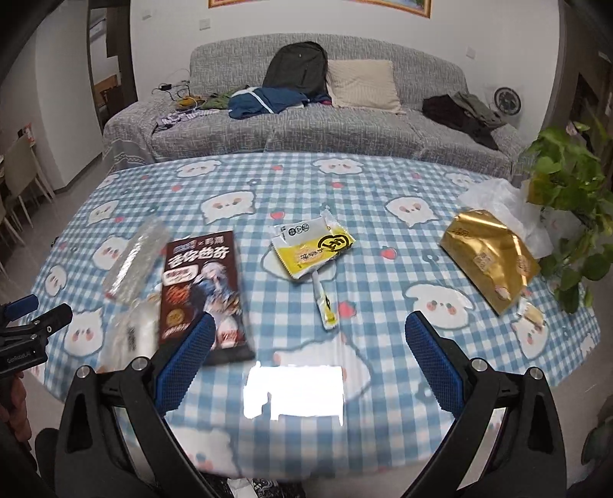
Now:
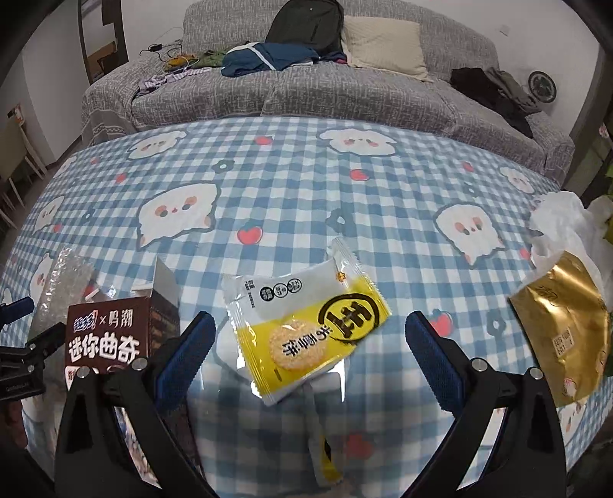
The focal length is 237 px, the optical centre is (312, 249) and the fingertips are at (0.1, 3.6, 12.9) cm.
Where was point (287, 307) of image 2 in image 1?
[301, 239]
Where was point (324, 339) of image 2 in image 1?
[321, 252]
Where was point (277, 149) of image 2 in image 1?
[287, 172]
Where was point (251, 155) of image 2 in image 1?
[271, 176]
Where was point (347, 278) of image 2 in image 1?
[331, 228]
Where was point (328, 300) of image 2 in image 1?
[322, 237]
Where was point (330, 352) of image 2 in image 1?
[324, 255]
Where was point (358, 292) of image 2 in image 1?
[337, 234]
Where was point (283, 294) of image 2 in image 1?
[300, 231]
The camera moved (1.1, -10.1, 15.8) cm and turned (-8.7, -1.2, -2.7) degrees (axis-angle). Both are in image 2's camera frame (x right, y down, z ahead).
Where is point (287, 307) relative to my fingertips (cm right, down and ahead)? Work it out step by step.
Match in image 1: (301, 239)
Lens distortion: small
Corrected for the turn = (301, 239) rotated by (8.7, 1.2, 2.7) degrees = (307, 202)
Parallax in y = 202 - 307 = -105 px
Pixels from centre = 202 - 249 = -47 px
Depth = (focal length * move down - pixels from centre * move ahead) / parallax = (237 * (-10.1) - (-47) * 15.8) / (-105) = (-2393.7 - (-742.6)) / (-105) = -1651.1 / (-105) = 15.7 cm
Right of the camera = (x - centre x) * depth / focal length = (287 - 312) * 15.7 / 237 = -1.7 cm
Down from the camera = (y - centre y) * depth / focal length = (307 - 249) * 15.7 / 237 = 3.8 cm
From the fingertips = (right, down, depth) - fingertips = (-1.7, 3.8, 15.7) - (0.1, 3.6, 12.9) = (-1.8, 0.2, 2.8) cm
Is that point where the fingertips would close? no
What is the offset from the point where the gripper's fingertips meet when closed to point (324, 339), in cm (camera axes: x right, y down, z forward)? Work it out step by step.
Match in image 1: (321, 252)
Lens distortion: small
Corrected for the turn = (321, 252) rotated by (8.7, 1.2, 2.7) degrees = (327, 216)
Parallax in y = 216 - 339 = -123 px
Pixels from centre = 216 - 249 = -33 px
Depth = (focal length * move down - pixels from centre * move ahead) / parallax = (237 * (-10.1) - (-33) * 15.8) / (-123) = (-2393.7 - (-521.4)) / (-123) = -1872.3 / (-123) = 15.2 cm
Right of the camera: about 0.8 cm
Down from the camera: about 6.1 cm
From the fingertips = (right, down, depth) - fingertips = (0.8, 6.1, 15.2) - (0.1, 3.6, 12.9) = (0.7, 2.5, 2.3) cm
Is that point where the fingertips would close? no
